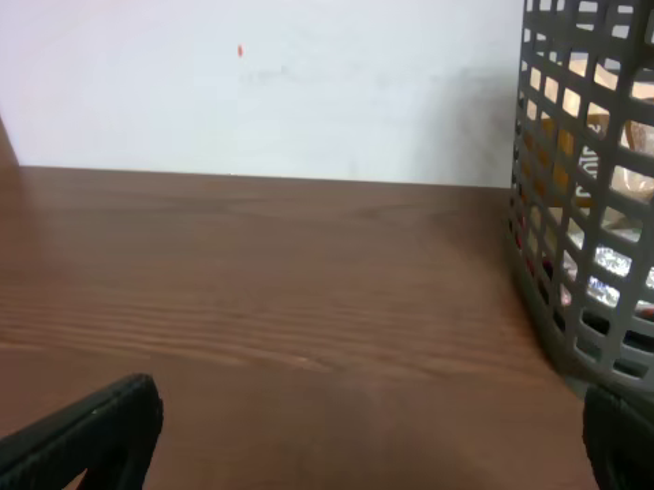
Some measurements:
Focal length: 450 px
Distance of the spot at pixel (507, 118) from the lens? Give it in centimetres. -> around 55.3 centimetres
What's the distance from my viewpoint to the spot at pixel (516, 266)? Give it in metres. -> around 0.413 metres
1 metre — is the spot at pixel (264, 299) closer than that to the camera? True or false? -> true
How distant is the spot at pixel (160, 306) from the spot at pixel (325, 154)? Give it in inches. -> around 12.5 inches
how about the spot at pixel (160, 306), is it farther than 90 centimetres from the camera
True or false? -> false
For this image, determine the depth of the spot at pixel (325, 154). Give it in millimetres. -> around 621 millimetres
